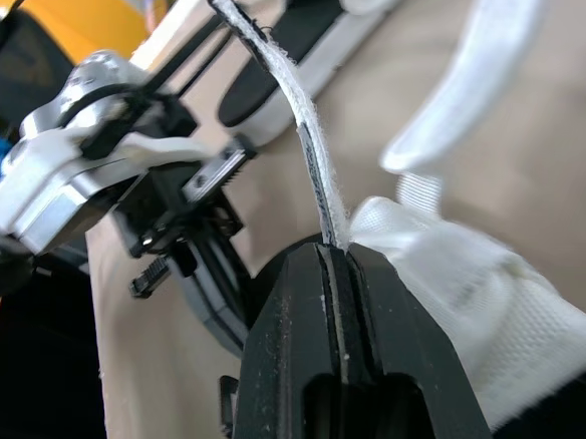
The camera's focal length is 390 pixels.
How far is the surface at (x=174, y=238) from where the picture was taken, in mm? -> 190 millimeters
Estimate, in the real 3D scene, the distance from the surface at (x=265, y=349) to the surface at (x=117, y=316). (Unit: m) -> 0.312 meters
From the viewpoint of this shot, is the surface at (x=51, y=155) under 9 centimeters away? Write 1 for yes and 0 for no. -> 0
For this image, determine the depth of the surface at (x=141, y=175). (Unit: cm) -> 17.8 centimeters
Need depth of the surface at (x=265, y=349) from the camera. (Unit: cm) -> 6.2 centimeters
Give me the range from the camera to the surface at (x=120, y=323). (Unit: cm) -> 32.3 centimeters
